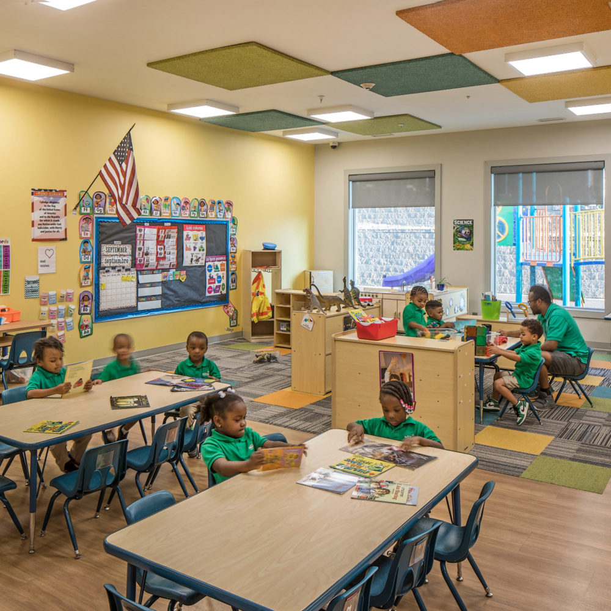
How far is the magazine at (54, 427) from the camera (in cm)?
346.4
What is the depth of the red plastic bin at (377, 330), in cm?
509.8
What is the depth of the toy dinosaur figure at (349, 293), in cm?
712.1
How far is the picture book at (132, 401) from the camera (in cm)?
397.7
